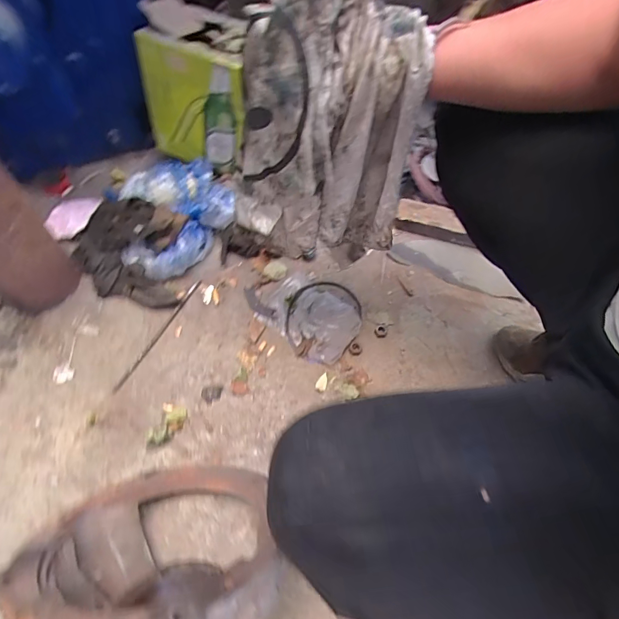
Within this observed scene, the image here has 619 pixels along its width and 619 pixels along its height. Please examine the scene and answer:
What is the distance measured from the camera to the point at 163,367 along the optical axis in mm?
775

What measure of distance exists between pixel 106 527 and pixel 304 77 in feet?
2.19

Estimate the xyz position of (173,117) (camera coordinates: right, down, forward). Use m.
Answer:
(-0.336, -0.473, 0.975)

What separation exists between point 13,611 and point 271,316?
574 millimetres

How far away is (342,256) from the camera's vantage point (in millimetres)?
731

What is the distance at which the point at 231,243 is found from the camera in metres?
0.88

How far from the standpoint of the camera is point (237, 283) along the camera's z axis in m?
0.87

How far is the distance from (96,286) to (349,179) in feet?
2.04

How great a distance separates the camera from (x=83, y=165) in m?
1.02

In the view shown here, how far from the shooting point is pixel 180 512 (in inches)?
25.67

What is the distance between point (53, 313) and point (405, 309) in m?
0.75

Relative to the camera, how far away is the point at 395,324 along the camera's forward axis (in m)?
0.83

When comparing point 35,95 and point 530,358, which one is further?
point 35,95

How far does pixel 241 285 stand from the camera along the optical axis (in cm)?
87.8

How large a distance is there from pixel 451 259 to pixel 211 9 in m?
0.81

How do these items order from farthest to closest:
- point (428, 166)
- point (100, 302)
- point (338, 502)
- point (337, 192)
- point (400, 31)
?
point (428, 166) → point (100, 302) → point (337, 192) → point (400, 31) → point (338, 502)

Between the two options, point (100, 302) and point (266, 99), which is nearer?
point (266, 99)

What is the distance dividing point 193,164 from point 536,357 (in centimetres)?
84.4

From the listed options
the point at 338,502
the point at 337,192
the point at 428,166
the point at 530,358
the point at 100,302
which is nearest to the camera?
the point at 338,502

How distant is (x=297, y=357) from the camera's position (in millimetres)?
789

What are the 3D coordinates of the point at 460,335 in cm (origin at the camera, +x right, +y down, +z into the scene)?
(31.5, 5.4, 82.4)

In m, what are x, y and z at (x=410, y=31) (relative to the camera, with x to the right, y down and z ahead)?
(0.111, -0.306, 0.440)

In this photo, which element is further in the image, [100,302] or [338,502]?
[100,302]
